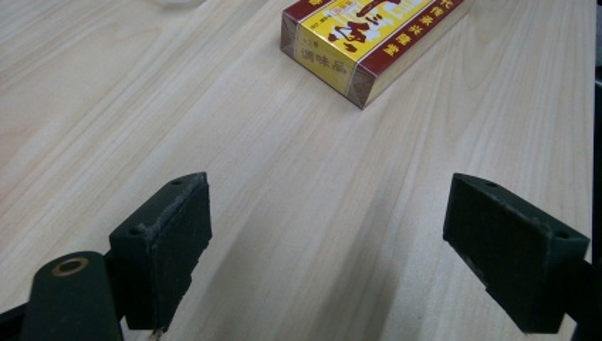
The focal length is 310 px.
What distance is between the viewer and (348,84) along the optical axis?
0.494 feet

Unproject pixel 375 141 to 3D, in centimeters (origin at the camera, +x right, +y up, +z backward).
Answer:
(3.6, 1.4, -14.8)

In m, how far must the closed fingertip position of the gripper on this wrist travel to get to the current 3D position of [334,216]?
0.020

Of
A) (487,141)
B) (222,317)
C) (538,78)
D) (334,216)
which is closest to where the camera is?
(222,317)

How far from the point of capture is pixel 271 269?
117mm

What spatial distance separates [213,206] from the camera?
0.415ft

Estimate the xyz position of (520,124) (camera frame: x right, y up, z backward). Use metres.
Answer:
(0.116, 0.025, -0.162)

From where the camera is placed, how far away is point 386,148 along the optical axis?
14.7cm

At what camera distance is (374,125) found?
0.500 feet

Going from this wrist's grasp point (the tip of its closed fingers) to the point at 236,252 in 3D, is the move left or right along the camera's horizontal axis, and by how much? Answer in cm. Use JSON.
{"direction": "left", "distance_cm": 3.5}

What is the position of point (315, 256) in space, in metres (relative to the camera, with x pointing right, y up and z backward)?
(0.006, -0.034, -0.121)

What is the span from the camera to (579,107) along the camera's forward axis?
17.2 centimetres

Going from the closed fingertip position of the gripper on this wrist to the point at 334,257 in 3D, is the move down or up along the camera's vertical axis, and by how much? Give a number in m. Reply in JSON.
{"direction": "down", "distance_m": 0.027}

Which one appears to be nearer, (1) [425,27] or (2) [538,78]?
(1) [425,27]

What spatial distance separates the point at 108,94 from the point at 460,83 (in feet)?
0.602

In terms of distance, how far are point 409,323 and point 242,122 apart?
0.109 metres

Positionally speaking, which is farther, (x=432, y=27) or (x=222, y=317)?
(x=432, y=27)

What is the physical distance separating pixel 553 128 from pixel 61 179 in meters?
0.237

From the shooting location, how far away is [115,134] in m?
0.137

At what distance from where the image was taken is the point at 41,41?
0.157 metres

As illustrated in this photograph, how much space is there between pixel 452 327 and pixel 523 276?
2.32 inches

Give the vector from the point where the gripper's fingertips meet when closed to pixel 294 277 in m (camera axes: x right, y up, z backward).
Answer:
(-0.012, -0.033, -0.003)

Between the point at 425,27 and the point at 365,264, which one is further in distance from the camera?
the point at 425,27

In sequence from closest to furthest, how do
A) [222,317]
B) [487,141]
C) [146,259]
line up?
1. [146,259]
2. [222,317]
3. [487,141]

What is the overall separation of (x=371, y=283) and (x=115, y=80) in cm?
15.1

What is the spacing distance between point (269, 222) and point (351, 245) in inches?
1.36

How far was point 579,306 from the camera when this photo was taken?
61 mm
